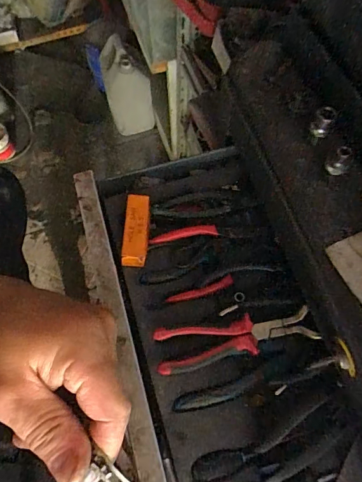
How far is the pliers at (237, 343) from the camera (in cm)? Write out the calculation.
Edges: (158, 365), (321, 336)
True span parallel to the image plane ≈ 17.0 cm
Span in pixels = sqrt((321 - 158)^2 + (365 - 336)^2) = 166 px
Focal length ≈ 380 px
Distance = focal length * true span / span in pixels = 380 * 17.0 / 166 = 38.9 cm
